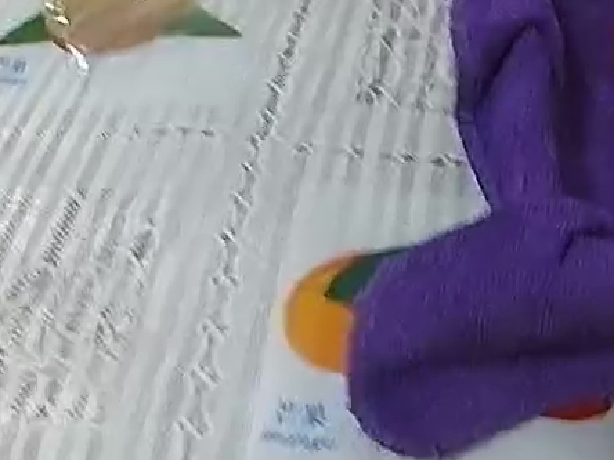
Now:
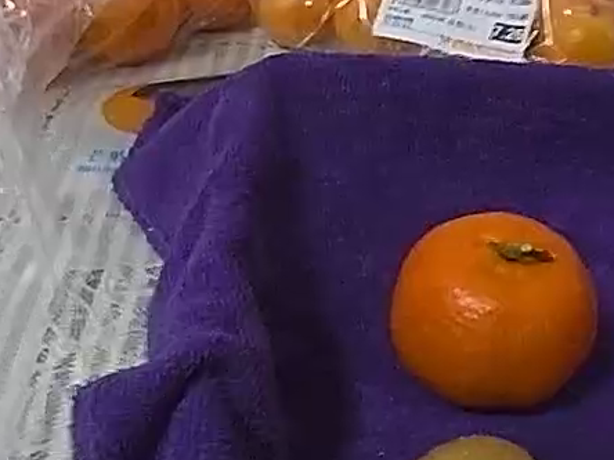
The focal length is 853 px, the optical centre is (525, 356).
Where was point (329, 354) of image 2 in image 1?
[577, 50]
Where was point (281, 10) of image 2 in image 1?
out of view
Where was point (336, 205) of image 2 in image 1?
out of view
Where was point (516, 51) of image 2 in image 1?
out of view
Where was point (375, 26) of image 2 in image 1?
out of view
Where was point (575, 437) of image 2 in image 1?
out of view
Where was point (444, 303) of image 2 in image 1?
out of view
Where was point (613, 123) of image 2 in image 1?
out of view
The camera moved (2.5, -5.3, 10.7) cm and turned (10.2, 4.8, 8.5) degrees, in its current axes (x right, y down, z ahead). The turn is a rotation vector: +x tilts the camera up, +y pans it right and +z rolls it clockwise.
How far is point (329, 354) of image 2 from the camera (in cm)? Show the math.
Match in image 1: (577, 50)
Lens distortion: too large to triangulate
Estimated depth ≈ 18.3 cm
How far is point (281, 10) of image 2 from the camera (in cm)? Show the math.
Match in image 1: out of view, so can't triangulate
Estimated depth ≈ 29.7 cm
